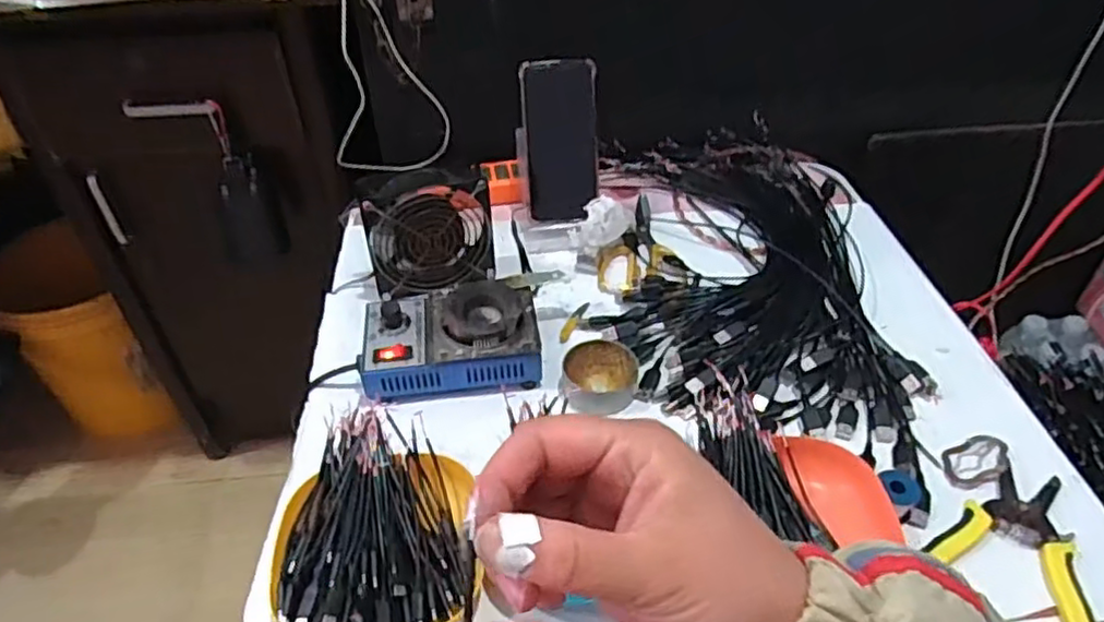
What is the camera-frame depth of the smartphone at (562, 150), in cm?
76.9
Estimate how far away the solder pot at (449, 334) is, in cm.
63.2
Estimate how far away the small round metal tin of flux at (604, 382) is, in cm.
62.1
